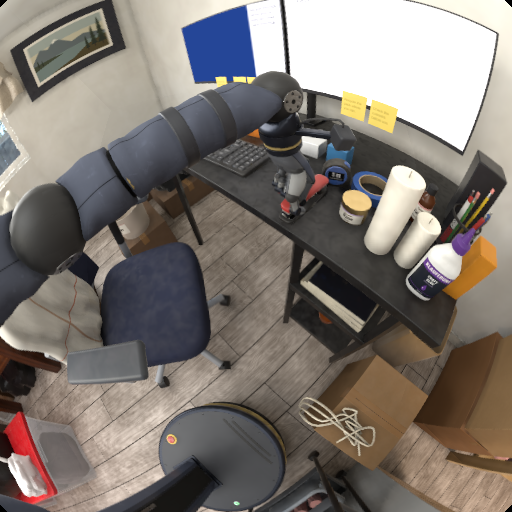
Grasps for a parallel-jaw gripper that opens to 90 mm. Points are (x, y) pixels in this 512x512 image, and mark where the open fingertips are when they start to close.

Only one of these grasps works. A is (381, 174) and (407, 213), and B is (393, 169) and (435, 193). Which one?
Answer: A

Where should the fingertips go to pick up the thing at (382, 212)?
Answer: [[381, 180], [424, 204]]

